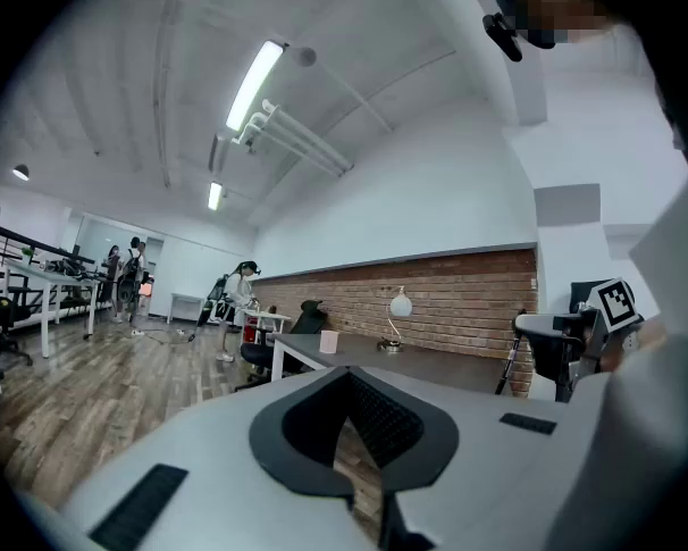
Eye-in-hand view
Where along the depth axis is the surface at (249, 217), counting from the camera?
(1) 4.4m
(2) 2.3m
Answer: 1
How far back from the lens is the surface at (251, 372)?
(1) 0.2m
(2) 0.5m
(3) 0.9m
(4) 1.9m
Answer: 4
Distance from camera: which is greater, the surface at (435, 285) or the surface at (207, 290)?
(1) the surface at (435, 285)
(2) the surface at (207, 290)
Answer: 2
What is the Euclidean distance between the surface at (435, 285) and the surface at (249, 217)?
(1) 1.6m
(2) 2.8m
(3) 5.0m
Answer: 3
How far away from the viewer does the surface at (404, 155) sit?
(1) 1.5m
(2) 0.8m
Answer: 1
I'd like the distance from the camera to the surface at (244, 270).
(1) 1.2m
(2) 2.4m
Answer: 2
